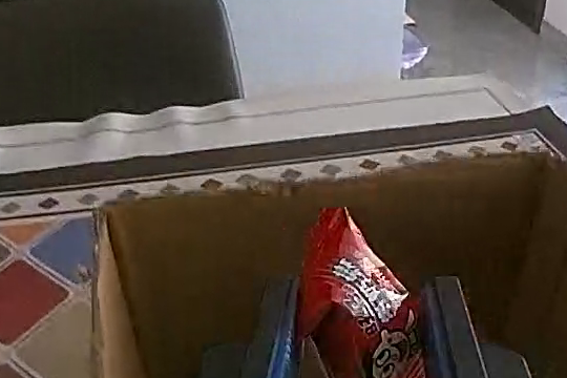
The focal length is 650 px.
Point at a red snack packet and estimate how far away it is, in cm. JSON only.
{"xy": [354, 306], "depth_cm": 11.3}
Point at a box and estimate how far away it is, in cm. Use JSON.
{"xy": [564, 281], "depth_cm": 33.3}
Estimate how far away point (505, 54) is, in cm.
271.5
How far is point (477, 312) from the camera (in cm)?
37.8
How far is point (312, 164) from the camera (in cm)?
59.1
